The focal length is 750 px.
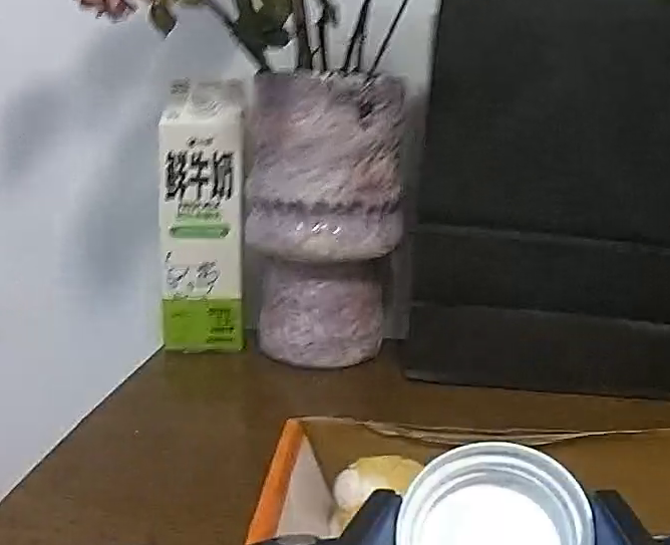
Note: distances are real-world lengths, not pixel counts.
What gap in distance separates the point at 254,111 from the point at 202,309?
6.98 inches

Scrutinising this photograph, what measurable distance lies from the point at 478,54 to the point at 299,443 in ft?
1.129

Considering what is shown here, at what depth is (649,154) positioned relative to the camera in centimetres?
53.9

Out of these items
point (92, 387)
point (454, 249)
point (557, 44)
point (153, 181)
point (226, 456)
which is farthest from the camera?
point (92, 387)

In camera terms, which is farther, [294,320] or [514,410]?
[294,320]

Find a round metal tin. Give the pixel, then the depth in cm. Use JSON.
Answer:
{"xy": [494, 536], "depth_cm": 14.1}

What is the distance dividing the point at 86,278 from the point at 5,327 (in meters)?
0.140

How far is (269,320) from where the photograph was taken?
65.2 centimetres

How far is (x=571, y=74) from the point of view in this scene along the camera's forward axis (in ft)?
1.785

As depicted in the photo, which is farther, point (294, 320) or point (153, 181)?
point (153, 181)

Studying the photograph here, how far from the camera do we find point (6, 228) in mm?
803

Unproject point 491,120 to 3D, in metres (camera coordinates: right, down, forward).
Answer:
(0.119, -0.118, 0.565)

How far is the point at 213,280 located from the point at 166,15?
0.232 m

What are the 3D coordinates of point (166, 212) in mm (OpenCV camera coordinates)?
(-147, -52, 639)

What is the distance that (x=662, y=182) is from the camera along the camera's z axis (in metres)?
0.540

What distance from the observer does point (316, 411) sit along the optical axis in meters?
0.555

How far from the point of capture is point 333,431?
1.226ft

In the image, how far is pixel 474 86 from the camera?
562mm
